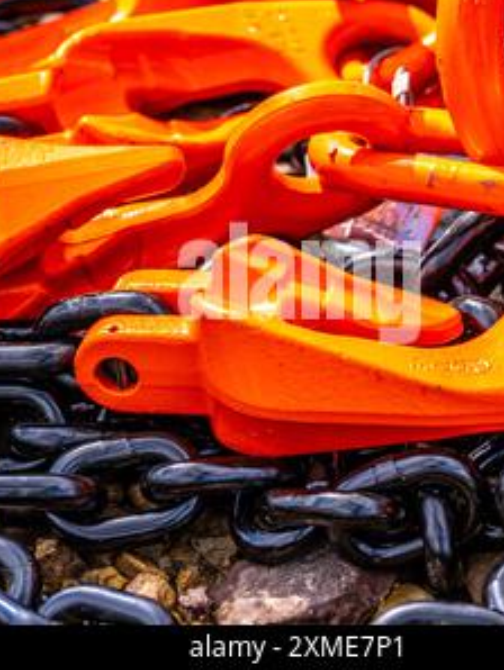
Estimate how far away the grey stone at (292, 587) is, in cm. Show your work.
Edges: (214, 587), (393, 586)
Real size ≈ 5.3 cm
Size in pixels = √((393 - 214)² + (587 - 586)²) = 179 px
Focal length ≈ 1980 px
Distance = focal length · real size / size in pixels = 1980 · 5.3 / 179 = 58.6 cm
